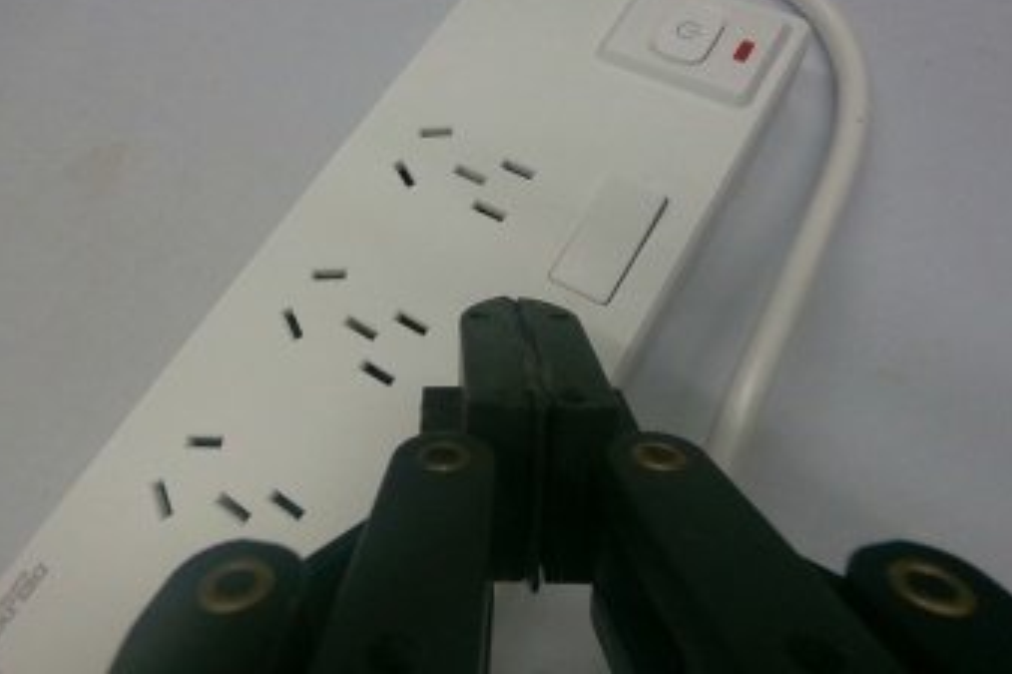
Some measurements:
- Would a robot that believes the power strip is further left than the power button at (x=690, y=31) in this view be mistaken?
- No.
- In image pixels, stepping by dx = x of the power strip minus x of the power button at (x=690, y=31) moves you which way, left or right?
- Left.
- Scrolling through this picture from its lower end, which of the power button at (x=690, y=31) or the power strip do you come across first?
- The power strip.
